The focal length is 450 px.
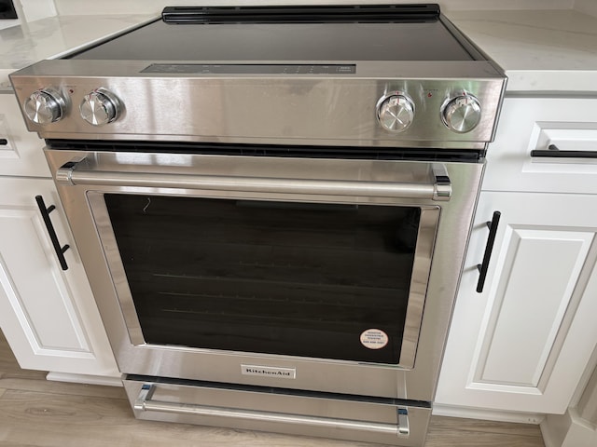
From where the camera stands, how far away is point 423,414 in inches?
42.3

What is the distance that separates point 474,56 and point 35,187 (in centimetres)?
90

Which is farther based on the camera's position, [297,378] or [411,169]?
[297,378]

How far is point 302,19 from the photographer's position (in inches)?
46.2

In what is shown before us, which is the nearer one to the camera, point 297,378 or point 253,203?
point 253,203

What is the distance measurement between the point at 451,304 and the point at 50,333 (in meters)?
1.00

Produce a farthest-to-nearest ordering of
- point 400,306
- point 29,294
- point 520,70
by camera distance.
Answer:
point 29,294 > point 400,306 > point 520,70

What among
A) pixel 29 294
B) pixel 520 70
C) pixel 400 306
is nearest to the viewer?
pixel 520 70

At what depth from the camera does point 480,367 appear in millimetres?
1055

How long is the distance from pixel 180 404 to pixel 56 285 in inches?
16.9

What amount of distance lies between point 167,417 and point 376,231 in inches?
32.5

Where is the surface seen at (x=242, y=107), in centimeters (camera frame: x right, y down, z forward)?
(-9, -19, 72)

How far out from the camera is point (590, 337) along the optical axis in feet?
3.15

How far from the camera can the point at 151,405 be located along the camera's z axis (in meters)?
1.13

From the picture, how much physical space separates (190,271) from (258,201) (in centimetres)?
25

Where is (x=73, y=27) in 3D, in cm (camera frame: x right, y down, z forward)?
(-58, -51, 115)

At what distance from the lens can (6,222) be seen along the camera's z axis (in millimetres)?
983

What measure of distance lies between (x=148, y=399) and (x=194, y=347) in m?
0.22

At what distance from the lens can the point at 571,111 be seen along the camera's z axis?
0.74 m

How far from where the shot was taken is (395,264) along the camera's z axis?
86 cm

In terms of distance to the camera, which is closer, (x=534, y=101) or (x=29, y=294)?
(x=534, y=101)

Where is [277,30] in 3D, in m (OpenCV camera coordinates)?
(-0.05, -0.46, 1.06)

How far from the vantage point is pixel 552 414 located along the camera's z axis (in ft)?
3.83
